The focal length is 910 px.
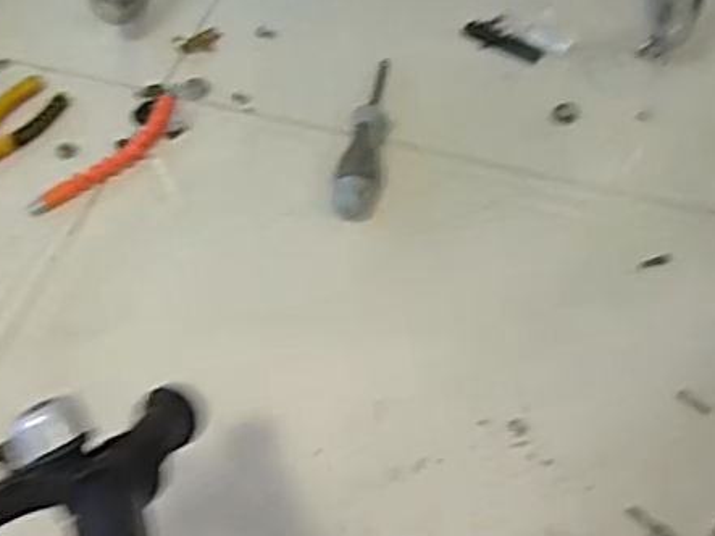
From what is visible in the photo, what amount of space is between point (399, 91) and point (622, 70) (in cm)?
20.7

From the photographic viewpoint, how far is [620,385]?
0.660 m

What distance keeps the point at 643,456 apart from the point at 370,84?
40.9cm

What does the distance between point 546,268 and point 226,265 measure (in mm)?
254

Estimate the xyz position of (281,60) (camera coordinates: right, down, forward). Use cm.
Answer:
(-7.2, -19.8, 86.0)

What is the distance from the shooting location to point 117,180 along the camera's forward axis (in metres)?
0.780

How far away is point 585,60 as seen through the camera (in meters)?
0.836

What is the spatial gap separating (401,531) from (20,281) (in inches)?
14.33

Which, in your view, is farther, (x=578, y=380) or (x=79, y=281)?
(x=79, y=281)

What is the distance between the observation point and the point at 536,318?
2.267 feet

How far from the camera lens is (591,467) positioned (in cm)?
62.7

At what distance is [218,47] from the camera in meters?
0.871

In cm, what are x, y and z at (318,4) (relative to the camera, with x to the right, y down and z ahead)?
(-3.9, -26.5, 90.4)

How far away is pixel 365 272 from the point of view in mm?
720

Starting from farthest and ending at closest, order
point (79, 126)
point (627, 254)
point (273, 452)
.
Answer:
1. point (79, 126)
2. point (627, 254)
3. point (273, 452)

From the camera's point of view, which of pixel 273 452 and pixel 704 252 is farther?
pixel 704 252

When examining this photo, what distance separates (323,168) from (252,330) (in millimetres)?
162

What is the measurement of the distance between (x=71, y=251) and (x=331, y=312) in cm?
22.4

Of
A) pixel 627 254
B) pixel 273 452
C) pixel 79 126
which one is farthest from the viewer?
pixel 79 126

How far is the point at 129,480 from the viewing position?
43.6 cm

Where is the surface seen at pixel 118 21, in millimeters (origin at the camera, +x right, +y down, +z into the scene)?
(-231, -238, 870)

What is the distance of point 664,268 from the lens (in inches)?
27.96

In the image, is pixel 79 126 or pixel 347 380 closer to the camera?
pixel 347 380
